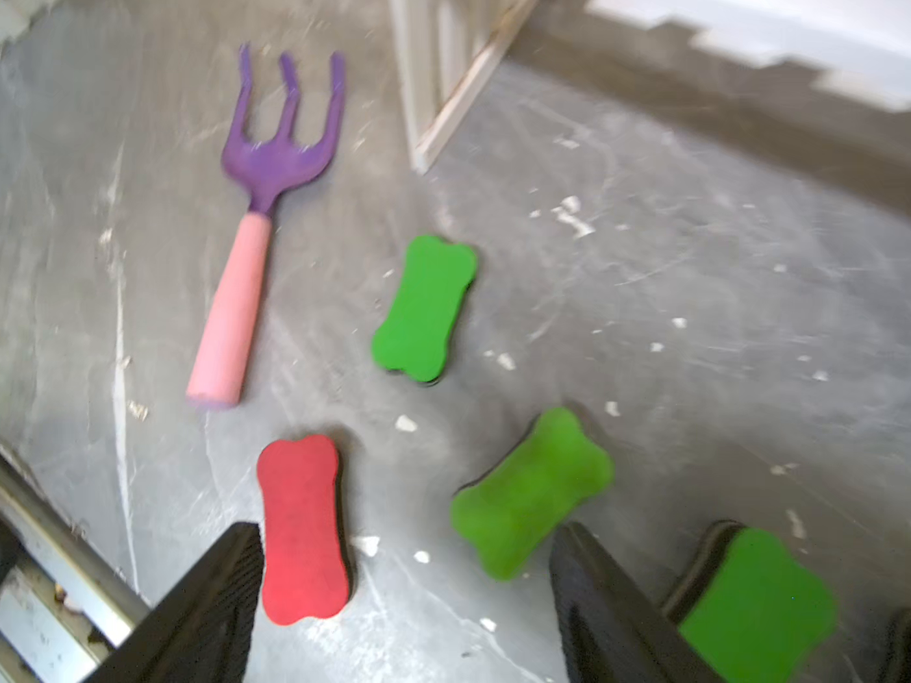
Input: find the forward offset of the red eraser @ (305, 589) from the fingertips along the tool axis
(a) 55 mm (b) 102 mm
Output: a
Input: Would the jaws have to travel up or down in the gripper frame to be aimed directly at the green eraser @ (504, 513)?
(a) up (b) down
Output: b
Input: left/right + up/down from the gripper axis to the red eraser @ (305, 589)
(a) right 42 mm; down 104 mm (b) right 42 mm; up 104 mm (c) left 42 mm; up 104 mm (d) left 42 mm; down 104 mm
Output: d
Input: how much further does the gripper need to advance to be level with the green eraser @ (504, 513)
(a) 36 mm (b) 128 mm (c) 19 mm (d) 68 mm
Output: d
